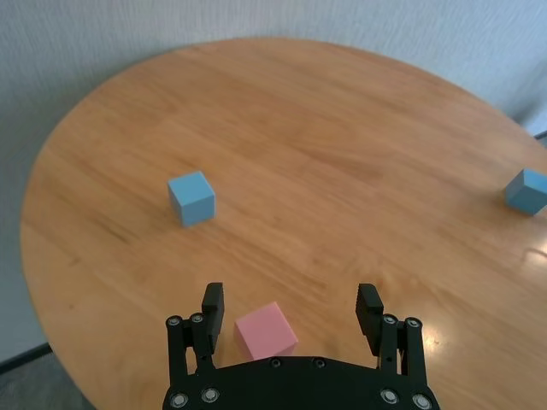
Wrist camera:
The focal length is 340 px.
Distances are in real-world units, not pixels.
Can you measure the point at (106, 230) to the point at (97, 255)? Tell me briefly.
Roughly 2.5 centimetres in a straight line.

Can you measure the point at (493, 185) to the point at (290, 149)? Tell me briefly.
Roughly 23.1 centimetres in a straight line.

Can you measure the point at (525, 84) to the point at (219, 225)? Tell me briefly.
Roughly 146.0 centimetres in a straight line.

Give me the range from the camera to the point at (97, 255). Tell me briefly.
Estimated at 26.1 centimetres.

